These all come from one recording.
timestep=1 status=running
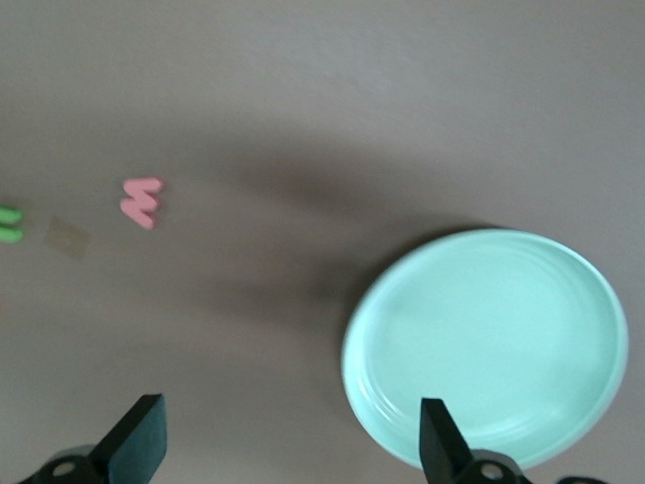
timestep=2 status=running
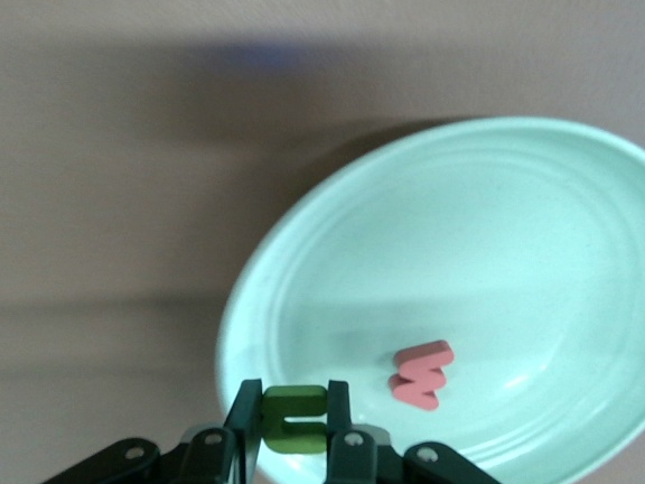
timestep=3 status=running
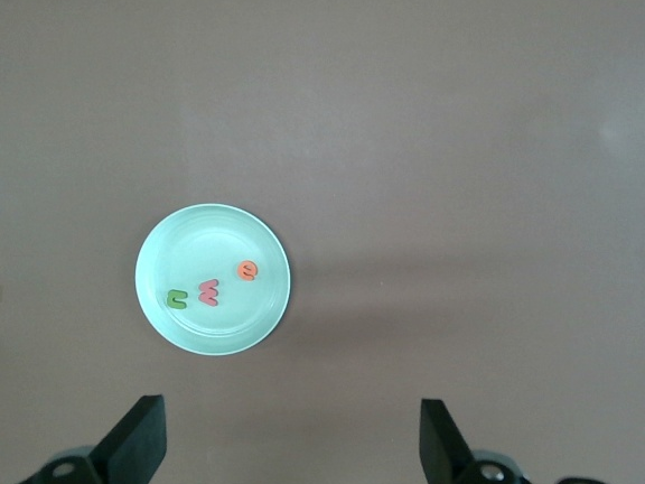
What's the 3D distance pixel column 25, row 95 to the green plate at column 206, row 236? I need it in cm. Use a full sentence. In the real scene, pixel column 25, row 95 and the green plate at column 206, row 236 are separated by 29.2 cm, point to point.
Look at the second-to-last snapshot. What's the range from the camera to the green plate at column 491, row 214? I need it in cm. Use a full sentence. From where the picture was taken, the green plate at column 491, row 214 is about 16.6 cm away.
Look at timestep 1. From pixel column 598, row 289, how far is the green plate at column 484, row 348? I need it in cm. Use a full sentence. The vector from pixel column 598, row 289 to the green plate at column 484, row 348 has a length of 8.8 cm.
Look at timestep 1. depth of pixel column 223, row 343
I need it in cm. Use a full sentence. Looking through the camera, pixel column 223, row 343 is about 33.6 cm away.
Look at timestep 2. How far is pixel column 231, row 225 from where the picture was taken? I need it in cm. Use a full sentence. Along the camera's viewing axis, pixel column 231, row 225 is 16.7 cm out.
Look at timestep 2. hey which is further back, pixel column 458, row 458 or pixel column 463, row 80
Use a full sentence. Seen from the camera, of pixel column 458, row 458 and pixel column 463, row 80 the further one is pixel column 463, row 80.
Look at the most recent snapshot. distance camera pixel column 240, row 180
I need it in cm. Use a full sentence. The picture puts pixel column 240, row 180 at a depth of 56.6 cm.
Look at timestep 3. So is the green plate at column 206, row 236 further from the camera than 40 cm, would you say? Yes
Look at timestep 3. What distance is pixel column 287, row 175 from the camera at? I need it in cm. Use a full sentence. Pixel column 287, row 175 appears at a camera distance of 56.6 cm.
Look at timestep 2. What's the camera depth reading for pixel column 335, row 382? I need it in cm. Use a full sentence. The estimated depth of pixel column 335, row 382 from the camera is 15.4 cm.
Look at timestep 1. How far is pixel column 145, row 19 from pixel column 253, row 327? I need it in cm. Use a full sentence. distance from pixel column 145, row 19 to pixel column 253, row 327 is roughly 22.2 cm
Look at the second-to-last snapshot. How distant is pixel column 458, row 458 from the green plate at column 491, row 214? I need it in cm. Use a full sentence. Between the green plate at column 491, row 214 and pixel column 458, row 458, the distance is 9.3 cm.
